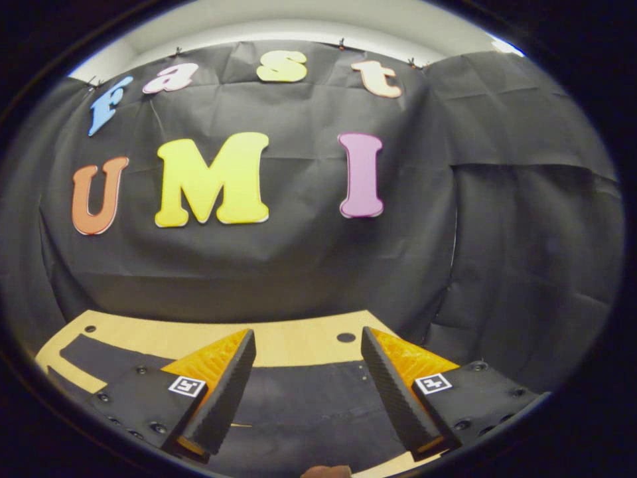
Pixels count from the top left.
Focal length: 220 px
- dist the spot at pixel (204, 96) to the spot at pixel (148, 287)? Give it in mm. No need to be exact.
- Roughly 749 millimetres in a straight line.
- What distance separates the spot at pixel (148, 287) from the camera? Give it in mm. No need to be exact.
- Roughly 501 millimetres.
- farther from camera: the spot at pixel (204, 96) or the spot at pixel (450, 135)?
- The spot at pixel (450, 135) is deeper.
